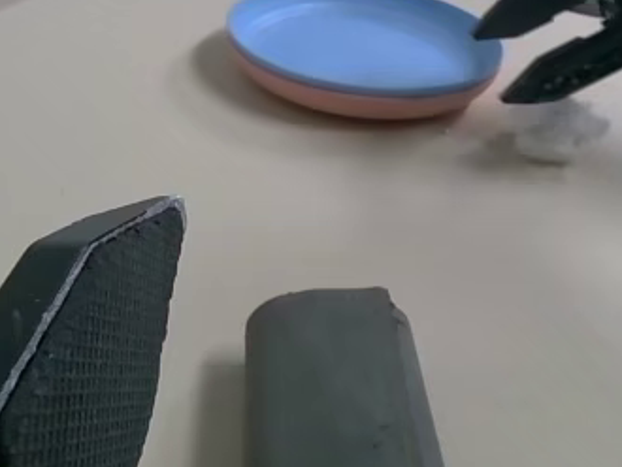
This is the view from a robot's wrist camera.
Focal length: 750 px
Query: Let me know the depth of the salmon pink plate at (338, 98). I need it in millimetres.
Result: 445 millimeters
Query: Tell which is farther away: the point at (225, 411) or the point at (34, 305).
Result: The point at (225, 411)
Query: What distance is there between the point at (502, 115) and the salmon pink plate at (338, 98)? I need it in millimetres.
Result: 118 millimeters
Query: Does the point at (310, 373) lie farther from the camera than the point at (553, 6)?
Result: Nope
